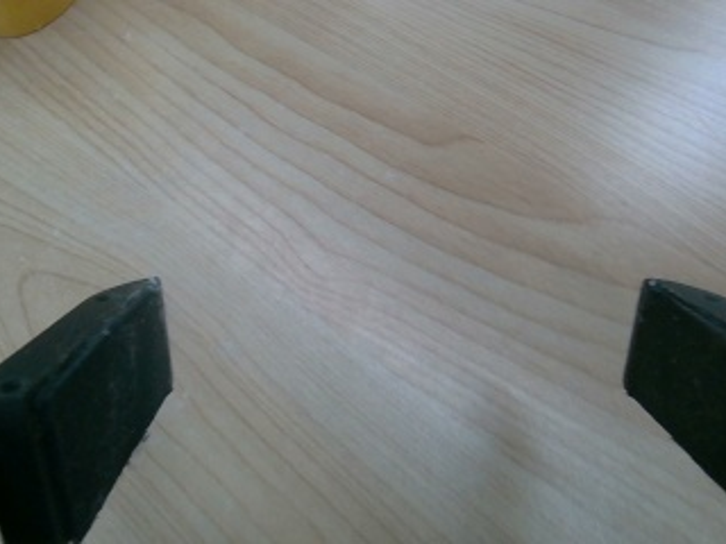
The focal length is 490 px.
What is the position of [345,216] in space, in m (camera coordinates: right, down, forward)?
(-0.005, -0.018, 0.155)

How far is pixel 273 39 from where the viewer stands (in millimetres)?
191

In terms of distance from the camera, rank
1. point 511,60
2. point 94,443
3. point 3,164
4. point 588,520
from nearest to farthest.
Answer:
1. point 94,443
2. point 588,520
3. point 3,164
4. point 511,60

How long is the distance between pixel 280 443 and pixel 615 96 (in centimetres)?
16.8

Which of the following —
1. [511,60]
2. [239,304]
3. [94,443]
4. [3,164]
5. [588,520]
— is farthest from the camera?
[511,60]

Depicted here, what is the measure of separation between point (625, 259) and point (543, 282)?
2.8cm

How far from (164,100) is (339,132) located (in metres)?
0.07

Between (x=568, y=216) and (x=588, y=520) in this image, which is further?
(x=568, y=216)

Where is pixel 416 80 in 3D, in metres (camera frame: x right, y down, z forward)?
(0.020, -0.071, 0.183)

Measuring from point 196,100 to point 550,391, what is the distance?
151 millimetres

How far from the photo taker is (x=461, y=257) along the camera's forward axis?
150mm

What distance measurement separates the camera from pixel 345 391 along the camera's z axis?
0.13 metres

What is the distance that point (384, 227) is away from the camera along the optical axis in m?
0.15

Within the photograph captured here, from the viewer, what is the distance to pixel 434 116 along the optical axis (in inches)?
6.89

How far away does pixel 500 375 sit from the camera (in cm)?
13.4

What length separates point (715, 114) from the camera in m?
0.18

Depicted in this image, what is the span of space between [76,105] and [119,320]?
13.5cm

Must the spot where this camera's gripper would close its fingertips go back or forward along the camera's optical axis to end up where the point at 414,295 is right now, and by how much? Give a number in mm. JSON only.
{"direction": "forward", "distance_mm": 31}

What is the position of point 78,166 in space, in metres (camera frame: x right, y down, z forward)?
(-0.095, -0.035, 0.162)

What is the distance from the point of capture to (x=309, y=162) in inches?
6.48

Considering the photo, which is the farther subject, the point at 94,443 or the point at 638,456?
the point at 638,456

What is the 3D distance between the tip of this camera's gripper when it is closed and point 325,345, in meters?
0.03

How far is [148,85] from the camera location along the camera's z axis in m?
0.18

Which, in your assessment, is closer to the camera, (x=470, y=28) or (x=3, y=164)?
(x=3, y=164)

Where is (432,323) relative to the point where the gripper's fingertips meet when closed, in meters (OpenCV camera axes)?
(0.012, 0.006, 0.028)

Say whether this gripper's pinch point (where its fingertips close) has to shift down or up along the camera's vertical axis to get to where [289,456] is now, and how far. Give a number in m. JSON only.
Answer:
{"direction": "down", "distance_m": 0.038}
